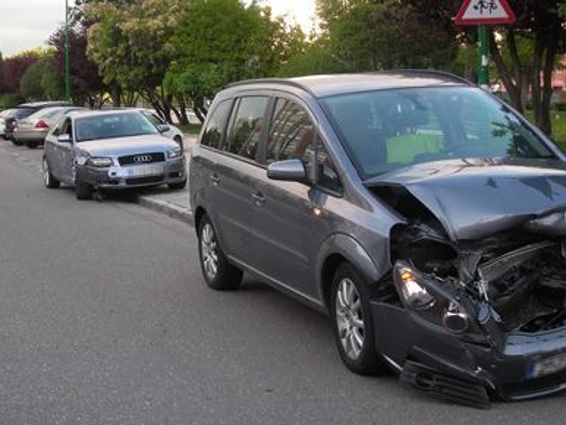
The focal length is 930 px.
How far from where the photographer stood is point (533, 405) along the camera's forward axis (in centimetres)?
478

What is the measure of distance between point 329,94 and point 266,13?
115 ft

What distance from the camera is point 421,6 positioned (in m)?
21.1

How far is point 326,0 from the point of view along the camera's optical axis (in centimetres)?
5131

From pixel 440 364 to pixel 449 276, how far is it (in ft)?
1.50

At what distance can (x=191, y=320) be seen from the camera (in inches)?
269

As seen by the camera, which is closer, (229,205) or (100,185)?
(229,205)

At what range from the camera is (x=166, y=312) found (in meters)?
7.07

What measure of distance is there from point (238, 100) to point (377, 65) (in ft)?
129

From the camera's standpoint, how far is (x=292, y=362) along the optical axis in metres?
5.66

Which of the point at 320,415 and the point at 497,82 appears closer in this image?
the point at 320,415

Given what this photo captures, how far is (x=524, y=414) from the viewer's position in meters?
4.65

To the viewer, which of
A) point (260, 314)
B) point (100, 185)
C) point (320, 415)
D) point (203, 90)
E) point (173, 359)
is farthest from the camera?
point (203, 90)

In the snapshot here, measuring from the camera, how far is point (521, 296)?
475cm

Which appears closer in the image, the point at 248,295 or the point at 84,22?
the point at 248,295

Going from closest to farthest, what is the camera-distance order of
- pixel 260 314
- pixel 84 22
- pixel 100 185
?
pixel 260 314
pixel 100 185
pixel 84 22

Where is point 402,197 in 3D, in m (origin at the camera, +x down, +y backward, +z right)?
(-0.09, -5.16, 0.66)

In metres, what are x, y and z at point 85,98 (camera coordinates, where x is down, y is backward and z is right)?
(-9.46, -76.76, -16.42)

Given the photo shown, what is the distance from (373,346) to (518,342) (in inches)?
34.1

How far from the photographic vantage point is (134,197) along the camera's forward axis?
15.4 m

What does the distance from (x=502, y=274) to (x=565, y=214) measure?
0.44m

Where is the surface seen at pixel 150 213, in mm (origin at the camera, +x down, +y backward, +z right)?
(11, -13596, -1946)

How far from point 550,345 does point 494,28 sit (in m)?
22.8
